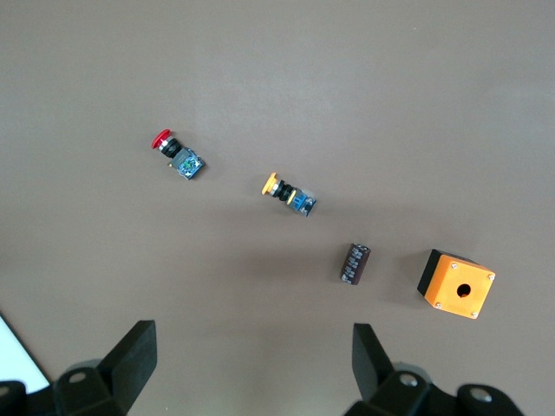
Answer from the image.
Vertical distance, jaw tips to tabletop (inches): 15.0
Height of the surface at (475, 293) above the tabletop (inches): 2.4
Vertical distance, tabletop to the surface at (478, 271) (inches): 2.4
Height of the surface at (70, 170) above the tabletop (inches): 0.0
